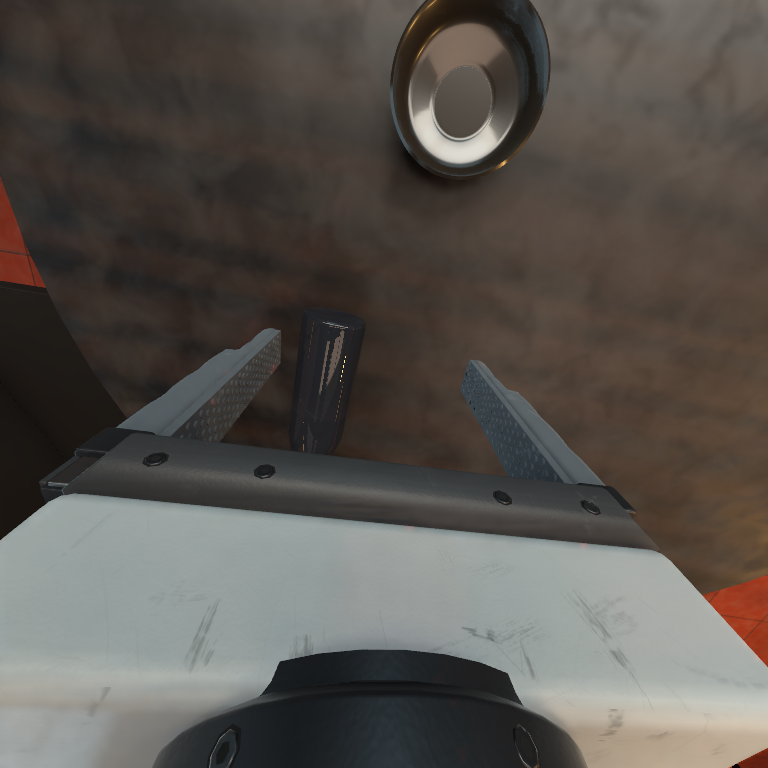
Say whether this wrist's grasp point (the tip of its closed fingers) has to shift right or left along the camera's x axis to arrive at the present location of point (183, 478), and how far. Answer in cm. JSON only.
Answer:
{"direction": "left", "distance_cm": 3.7}

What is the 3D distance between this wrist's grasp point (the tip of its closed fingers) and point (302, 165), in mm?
165

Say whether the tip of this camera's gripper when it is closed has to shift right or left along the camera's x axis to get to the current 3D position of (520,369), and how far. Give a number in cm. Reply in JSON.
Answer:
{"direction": "right", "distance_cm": 13.4}

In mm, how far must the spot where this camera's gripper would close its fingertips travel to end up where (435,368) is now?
93

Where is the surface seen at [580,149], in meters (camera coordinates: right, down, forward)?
(0.144, -0.172, 0.219)

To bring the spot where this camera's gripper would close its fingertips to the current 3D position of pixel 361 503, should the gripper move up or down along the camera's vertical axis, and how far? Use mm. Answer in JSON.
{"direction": "down", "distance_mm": 42}

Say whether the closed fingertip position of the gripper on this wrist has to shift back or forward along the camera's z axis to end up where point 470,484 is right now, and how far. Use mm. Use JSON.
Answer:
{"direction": "back", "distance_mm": 130}

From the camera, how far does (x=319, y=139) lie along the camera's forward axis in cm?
22.4

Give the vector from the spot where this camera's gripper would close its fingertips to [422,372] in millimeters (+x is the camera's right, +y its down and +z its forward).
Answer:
(43, 5, 77)

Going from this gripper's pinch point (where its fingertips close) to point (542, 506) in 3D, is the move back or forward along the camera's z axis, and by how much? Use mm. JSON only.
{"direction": "back", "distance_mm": 133}

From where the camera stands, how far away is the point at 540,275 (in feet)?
0.820

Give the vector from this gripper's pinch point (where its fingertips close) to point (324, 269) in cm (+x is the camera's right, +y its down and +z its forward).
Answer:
(-4.5, -8.3, 4.8)

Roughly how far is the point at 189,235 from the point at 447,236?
216 millimetres

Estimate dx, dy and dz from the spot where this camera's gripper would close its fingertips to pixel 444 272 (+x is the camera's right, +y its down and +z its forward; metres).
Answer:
(0.057, -0.079, 0.045)

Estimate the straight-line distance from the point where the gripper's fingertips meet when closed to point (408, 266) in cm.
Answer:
9.9

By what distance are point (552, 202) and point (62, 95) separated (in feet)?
1.237

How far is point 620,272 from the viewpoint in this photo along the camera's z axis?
9.71 inches

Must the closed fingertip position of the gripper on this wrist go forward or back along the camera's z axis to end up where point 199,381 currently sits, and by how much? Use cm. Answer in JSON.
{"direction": "back", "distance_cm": 8.8}

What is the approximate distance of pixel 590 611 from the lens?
0.052 meters

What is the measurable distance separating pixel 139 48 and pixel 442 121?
0.720ft
